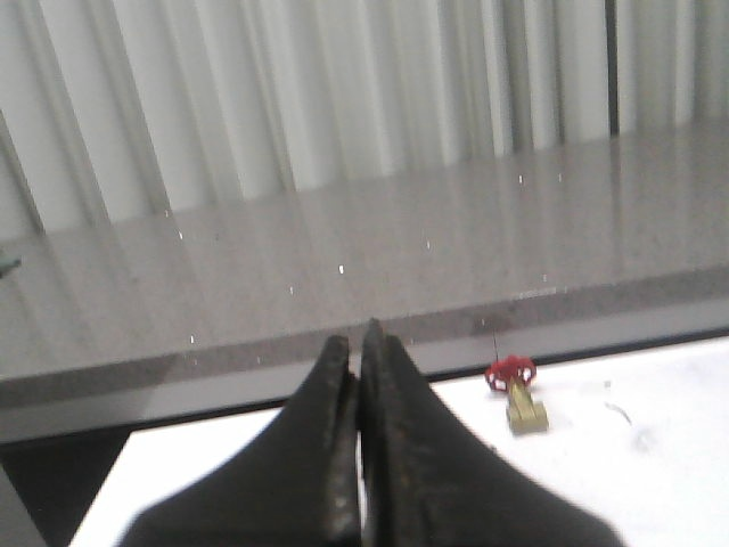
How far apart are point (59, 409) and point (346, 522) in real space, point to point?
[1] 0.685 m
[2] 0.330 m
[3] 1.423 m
1
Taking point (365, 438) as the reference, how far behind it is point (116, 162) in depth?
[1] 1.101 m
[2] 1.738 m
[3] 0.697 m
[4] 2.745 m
1
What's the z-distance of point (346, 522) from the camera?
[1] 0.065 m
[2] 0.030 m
1
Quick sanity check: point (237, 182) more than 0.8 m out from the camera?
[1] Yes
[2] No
1
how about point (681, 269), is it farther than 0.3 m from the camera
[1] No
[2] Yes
2
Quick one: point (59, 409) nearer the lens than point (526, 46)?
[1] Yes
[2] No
1
